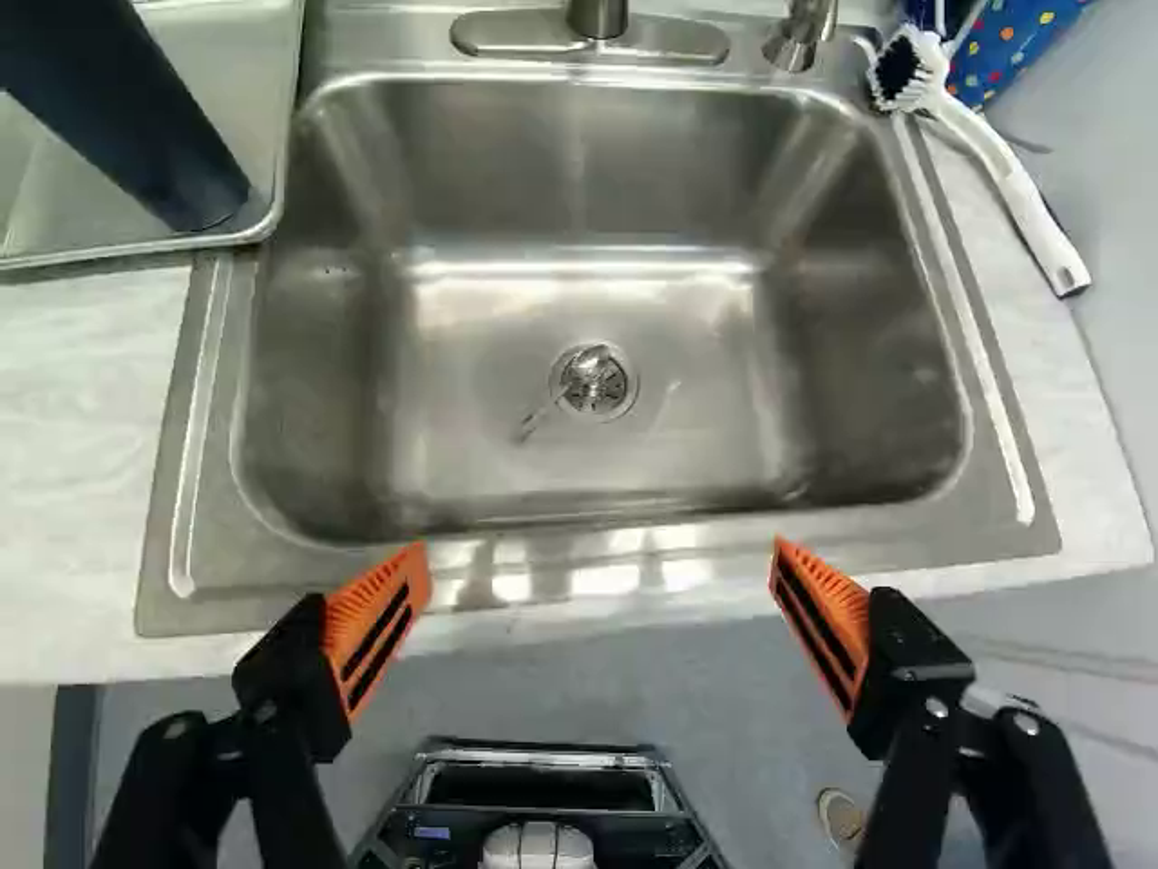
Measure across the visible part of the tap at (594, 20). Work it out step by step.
Real size ≈ 5.5 cm
Endpoints: (567, 20), (628, 20)
Apparent size = 628 − 567 = 61 px
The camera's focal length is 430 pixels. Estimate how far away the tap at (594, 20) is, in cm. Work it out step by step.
Depth = focal length × real size / apparent size = 430 × 5.5 / 61 = 38.8 cm
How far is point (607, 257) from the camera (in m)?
0.576
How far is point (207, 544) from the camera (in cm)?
27.0
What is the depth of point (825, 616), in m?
0.136
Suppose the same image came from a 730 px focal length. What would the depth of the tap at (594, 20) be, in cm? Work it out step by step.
Depth = focal length × real size / apparent size = 730 × 5.5 / 61 = 65.8 cm
